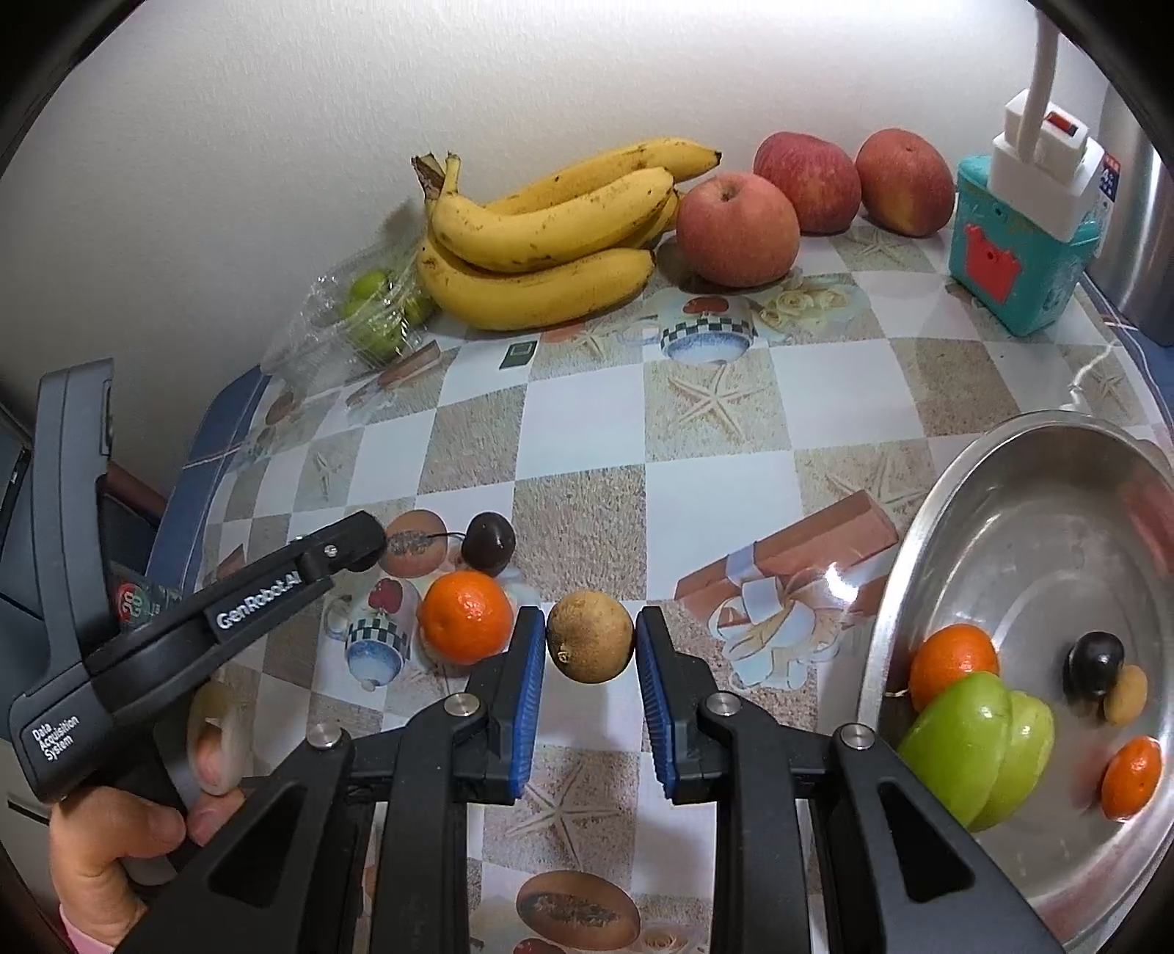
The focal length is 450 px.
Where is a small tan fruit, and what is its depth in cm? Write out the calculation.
Pixel: (588, 627)
Opposite edges: (590, 590), (590, 683)
Span in pixels = 683 − 590 = 93 px
Actual span ≈ 2.6 cm
Depth = focal length × actual span / span in pixels = 450 × 2.6 / 93 = 12.6 cm
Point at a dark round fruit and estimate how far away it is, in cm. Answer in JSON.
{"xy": [491, 541], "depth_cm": 19.6}
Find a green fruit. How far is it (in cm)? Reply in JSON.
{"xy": [935, 746], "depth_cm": 7.9}
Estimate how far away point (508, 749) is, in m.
0.071
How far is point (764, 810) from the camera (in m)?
0.051
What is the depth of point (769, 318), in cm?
21.4
